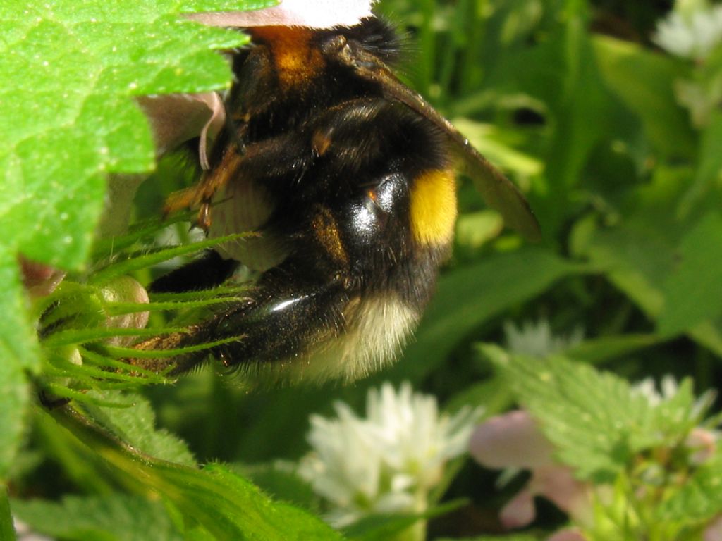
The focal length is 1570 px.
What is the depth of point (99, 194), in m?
0.122
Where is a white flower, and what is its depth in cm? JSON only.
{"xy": [383, 454], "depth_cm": 26.6}
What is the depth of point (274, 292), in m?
0.172
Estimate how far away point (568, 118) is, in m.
0.360
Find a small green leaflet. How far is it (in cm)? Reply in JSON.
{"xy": [596, 414], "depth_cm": 22.0}
